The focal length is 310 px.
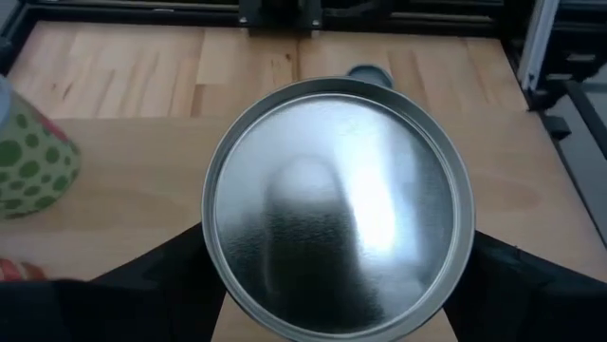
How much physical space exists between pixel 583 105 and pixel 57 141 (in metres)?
0.33

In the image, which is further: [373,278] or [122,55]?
[122,55]

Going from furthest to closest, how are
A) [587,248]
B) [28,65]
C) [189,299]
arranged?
[28,65] → [587,248] → [189,299]

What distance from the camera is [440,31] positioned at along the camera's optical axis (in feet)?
1.64

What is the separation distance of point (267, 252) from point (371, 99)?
49mm

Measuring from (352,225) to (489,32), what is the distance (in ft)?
1.87

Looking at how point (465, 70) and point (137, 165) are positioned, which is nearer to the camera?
point (137, 165)

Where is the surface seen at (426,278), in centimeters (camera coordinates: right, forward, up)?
(2.9, 7.4, -2.5)

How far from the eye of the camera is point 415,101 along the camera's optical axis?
1.413ft

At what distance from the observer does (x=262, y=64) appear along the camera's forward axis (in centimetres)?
44.5

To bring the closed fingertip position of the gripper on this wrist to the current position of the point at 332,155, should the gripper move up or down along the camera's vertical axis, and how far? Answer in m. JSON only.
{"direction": "up", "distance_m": 0.024}

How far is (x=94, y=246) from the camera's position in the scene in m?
0.17

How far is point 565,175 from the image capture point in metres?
0.21

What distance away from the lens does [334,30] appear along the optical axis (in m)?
0.49

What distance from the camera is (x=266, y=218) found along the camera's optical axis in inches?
3.10

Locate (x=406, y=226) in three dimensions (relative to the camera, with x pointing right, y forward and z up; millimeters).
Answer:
(26, 78, -13)

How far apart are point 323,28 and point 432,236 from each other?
1.557 feet

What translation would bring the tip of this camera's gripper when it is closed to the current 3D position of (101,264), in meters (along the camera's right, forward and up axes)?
(-0.124, 0.061, -0.032)

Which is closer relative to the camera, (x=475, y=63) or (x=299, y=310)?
(x=299, y=310)

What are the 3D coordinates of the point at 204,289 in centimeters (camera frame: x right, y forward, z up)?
(-2.5, 7.7, -2.9)

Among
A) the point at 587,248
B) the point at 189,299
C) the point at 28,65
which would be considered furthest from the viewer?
the point at 28,65

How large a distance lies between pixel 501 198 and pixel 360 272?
0.575ft

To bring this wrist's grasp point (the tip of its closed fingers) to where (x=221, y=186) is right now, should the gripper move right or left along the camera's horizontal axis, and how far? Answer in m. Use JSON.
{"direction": "left", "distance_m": 0.032}

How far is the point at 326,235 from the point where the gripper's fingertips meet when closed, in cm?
3.2

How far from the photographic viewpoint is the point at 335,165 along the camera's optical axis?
82 mm

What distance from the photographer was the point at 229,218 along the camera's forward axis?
0.08m

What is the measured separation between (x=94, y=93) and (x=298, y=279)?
452mm
